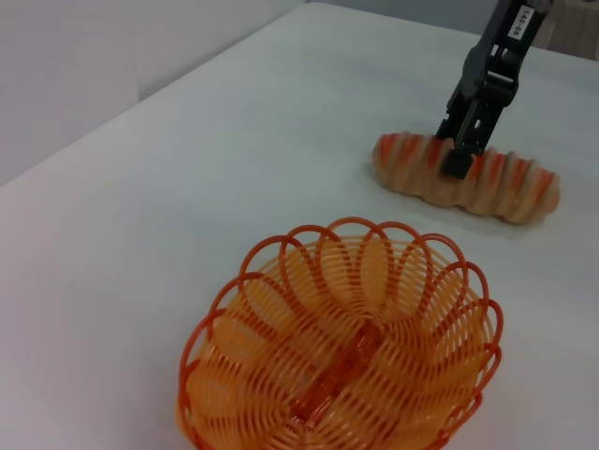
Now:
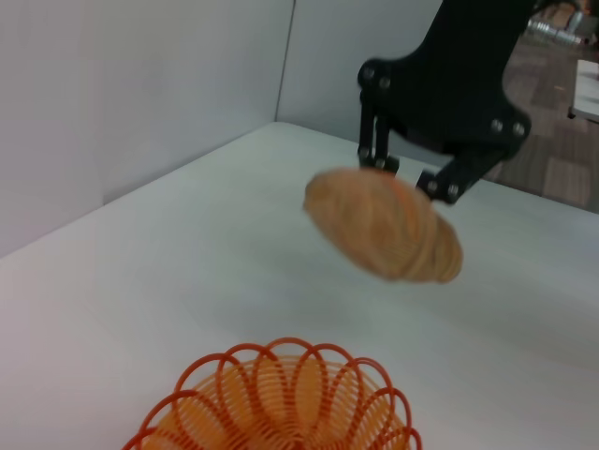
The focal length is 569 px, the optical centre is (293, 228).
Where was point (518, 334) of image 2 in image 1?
[590, 205]
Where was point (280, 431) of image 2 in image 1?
[348, 310]
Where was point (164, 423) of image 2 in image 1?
[232, 305]
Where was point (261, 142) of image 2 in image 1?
[297, 25]
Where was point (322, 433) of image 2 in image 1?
[391, 310]
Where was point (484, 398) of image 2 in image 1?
[557, 271]
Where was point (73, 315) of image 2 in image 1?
[126, 210]
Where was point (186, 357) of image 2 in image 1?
[244, 246]
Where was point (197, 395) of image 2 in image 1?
[262, 277]
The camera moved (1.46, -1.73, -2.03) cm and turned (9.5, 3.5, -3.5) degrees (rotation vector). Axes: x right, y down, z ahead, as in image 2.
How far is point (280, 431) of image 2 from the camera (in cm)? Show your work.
In image 1: (348, 310)
Lens distortion: small
Without the rotation = (348, 310) rotated by (-9.5, -3.5, 3.5) degrees = (306, 411)
Shift in x = 306 - 280 = 26 px
Pixels from centre = 306 - 293 = 13 px
Depth = (focal length · move right - pixels from centre · move ahead) / shift = (569 · 1.46 - 13 · (-2.03)) / 26 = (830.74 - (-26.39)) / 26 = 857.13 / 26 = 33.0 cm
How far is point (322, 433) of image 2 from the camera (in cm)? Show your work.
In image 1: (391, 310)
Lens distortion: small
Without the rotation = (391, 310) rotated by (-9.5, -3.5, 3.5) degrees = (350, 413)
Shift in x = 350 - 322 = 28 px
Pixels from centre = 350 - 293 = 57 px
Depth = (focal length · move right - pixels from centre · move ahead) / shift = (569 · 1.46 - 57 · (-2.03)) / 28 = (830.74 - (-115.71)) / 28 = 946.45 / 28 = 33.8 cm
